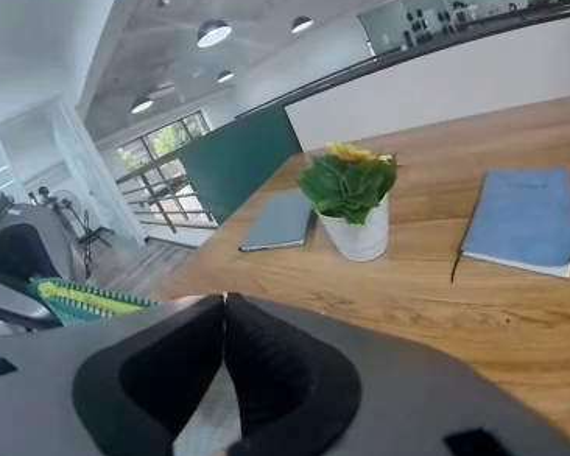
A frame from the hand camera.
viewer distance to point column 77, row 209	2.7 m.
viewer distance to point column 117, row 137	3.4 m.
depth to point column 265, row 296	0.4 m.
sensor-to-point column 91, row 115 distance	3.0 m.
